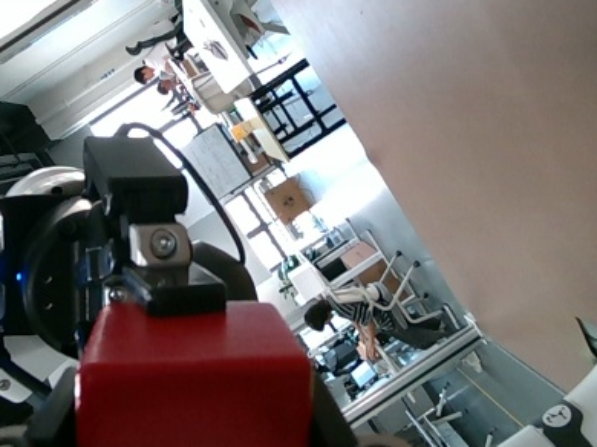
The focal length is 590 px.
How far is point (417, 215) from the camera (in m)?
1.280
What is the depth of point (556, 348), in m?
0.961
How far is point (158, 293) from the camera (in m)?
0.154
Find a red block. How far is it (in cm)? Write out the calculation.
Pixel: (193, 415)
Edges: (77, 426), (308, 426)
Size in pixels = 308 - 77 = 231 px
Real size ~ 4.9 cm
Depth = focal length * real size / size in pixels = 590 * 4.9 / 231 = 12.5 cm
